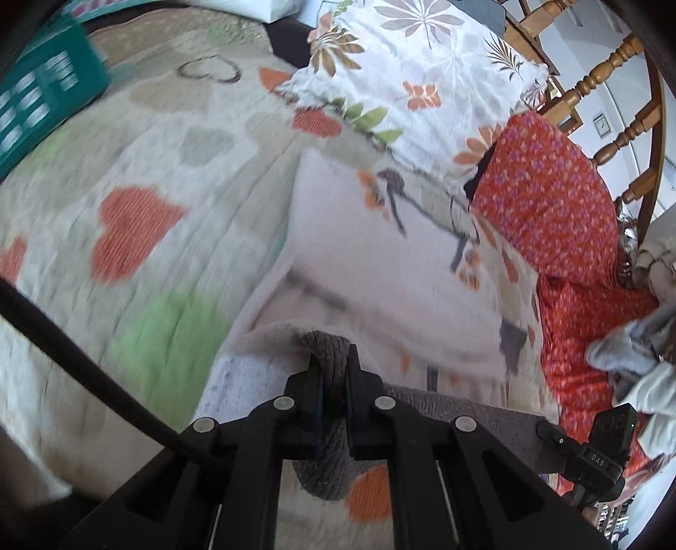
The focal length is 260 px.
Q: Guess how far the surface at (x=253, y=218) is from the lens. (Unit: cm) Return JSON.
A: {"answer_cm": 23.5}
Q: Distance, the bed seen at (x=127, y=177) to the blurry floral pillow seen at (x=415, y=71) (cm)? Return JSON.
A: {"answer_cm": 46.4}
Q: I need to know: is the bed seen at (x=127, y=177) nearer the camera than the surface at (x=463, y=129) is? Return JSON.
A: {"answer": true}
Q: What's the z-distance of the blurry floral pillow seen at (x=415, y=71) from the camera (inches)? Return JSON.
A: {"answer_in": 13.0}
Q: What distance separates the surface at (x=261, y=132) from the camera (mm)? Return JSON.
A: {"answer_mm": 279}
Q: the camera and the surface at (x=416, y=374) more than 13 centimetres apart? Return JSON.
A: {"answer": true}
